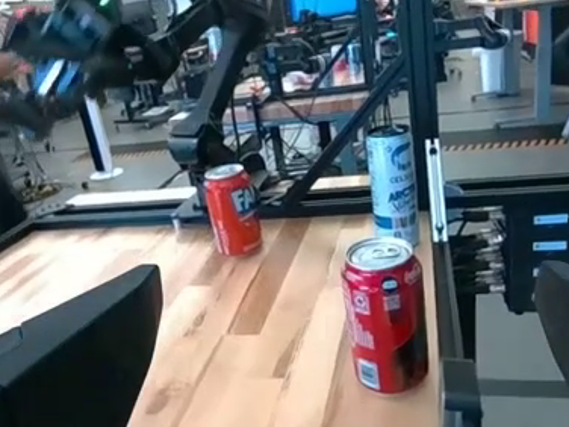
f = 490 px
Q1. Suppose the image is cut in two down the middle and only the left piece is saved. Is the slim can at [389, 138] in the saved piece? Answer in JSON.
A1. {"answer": "no"}

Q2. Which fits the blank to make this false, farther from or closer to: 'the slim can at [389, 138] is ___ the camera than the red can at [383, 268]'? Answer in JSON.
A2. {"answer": "closer to"}

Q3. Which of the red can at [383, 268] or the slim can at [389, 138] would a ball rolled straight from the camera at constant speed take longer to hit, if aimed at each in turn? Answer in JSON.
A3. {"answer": "the slim can"}

